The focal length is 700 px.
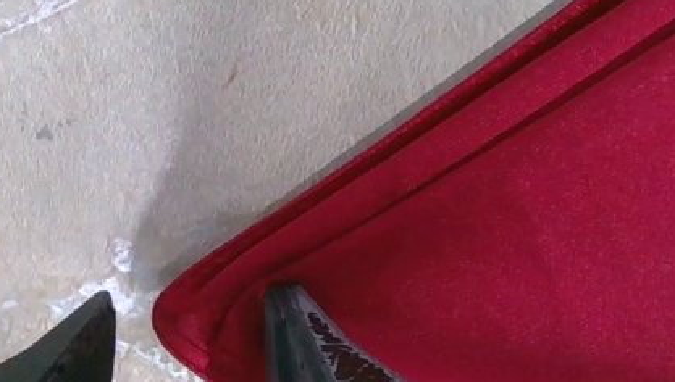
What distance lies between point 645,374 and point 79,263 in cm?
12.4

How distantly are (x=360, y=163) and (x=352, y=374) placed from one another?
0.051 meters

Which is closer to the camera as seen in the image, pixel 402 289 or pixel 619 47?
pixel 619 47

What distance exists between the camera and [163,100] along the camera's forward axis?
0.139 metres

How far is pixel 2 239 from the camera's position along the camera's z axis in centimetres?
15.2

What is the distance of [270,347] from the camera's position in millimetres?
143

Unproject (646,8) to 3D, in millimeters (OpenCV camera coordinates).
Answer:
(51, -31, 124)

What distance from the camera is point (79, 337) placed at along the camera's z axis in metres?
0.108

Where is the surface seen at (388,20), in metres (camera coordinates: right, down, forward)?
(0.009, -0.032, 0.131)

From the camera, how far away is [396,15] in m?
0.131

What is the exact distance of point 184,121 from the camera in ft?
0.460

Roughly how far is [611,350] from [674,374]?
14 mm

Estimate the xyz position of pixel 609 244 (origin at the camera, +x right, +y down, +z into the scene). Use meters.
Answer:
(0.052, 0.010, 0.144)

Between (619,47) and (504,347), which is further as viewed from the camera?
(504,347)

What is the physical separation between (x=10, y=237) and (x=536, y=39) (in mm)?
119

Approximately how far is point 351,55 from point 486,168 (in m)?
0.034

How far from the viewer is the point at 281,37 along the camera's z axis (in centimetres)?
13.3

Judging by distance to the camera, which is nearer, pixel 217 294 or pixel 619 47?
pixel 619 47

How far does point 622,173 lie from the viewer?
0.452ft

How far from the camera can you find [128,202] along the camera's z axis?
0.147 m

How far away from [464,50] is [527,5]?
0.52 inches
